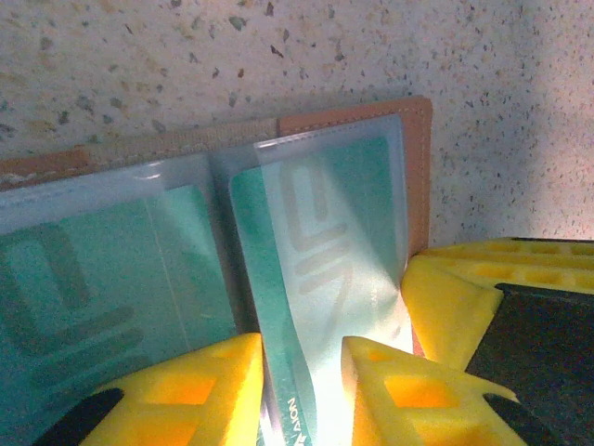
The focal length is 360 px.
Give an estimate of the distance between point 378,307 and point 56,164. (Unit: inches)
3.9

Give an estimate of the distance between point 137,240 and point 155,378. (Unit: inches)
1.1

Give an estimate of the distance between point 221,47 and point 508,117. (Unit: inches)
5.1

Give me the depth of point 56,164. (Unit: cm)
7.2

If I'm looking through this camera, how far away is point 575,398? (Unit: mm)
83

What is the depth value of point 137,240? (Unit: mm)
75

